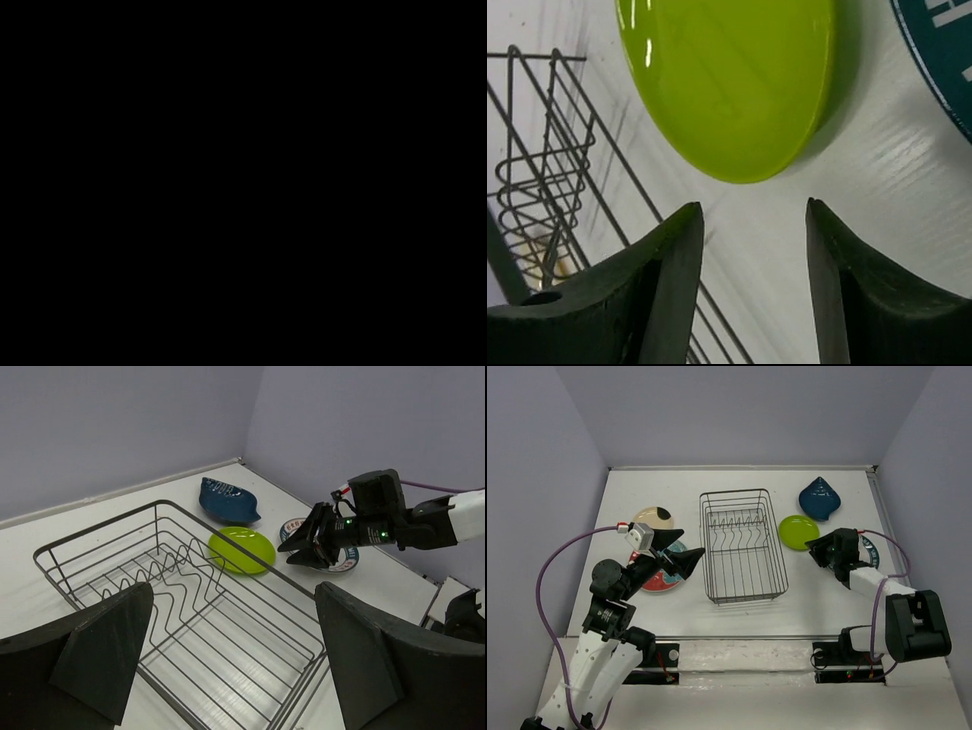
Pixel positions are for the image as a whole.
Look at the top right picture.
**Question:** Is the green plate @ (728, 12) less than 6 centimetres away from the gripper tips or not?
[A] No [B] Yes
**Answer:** [A]

